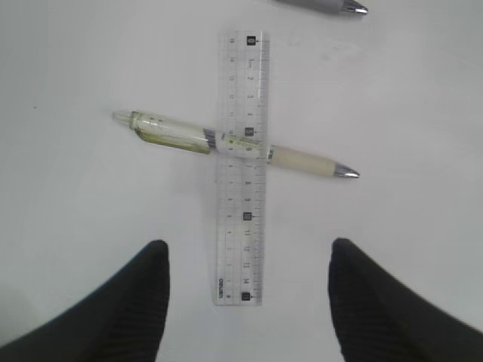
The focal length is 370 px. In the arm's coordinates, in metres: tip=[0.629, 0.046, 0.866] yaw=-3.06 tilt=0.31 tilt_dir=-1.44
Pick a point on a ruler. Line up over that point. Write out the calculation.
Ruler: pixel (244, 49)
Going straight down, the gripper lands at: (249, 212)
Offset right in the image ≈ -0.005 m
Offset up in the image ≈ 0.094 m
Image right, in the arm's axes = (cos(yaw), sin(yaw)) = (cos(-3.06), sin(-3.06)) = (-0.997, -0.082)
Image up, in the arm's axes = (-sin(yaw), cos(yaw)) = (0.082, -0.997)
Move = offset right × image right + offset up × image up = -0.005 × (-0.997, -0.082) + 0.094 × (0.082, -0.997) = (0.013, -0.093) m
Target = tip + move = (0.629, 0.046) + (0.013, -0.093) = (0.642, -0.047) m
Distance to move = √(0.013² + (-0.093)²) = 0.094 m
Lined up before moving (within 0.02 m)? 0.094 ≥ 0.02, so no
